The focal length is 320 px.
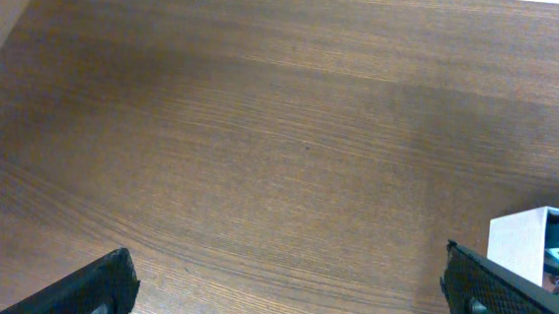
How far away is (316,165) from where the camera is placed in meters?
0.377

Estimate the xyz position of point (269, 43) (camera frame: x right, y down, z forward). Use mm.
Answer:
(-13, -158, 443)

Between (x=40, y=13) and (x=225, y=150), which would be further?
(x=40, y=13)

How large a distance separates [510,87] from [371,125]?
171 millimetres

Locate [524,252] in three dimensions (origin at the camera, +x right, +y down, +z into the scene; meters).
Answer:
(0.200, 0.078, 0.252)

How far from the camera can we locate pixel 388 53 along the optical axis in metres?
0.406

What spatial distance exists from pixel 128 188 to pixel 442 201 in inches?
14.69

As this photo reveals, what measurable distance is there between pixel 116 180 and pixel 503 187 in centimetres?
45.7

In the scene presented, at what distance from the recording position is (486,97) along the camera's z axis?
36.6cm

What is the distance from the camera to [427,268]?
0.323m

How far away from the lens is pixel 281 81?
42.1cm

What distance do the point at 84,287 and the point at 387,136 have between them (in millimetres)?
348

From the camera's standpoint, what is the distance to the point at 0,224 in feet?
1.397

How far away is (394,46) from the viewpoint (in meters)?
0.407

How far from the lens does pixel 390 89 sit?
39.0 centimetres

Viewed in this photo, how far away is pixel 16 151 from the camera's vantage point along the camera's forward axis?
45.9 cm

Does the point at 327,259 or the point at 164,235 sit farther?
the point at 164,235

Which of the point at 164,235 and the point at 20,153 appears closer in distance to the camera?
the point at 164,235

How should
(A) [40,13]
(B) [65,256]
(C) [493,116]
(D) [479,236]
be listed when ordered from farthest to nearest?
(A) [40,13] > (B) [65,256] > (C) [493,116] > (D) [479,236]

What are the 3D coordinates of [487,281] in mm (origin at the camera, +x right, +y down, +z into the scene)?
(49, 29, 73)

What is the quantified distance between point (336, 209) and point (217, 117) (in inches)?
7.57

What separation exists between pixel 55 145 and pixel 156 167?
16.0 centimetres

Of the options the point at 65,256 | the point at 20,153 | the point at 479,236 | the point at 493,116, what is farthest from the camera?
the point at 20,153
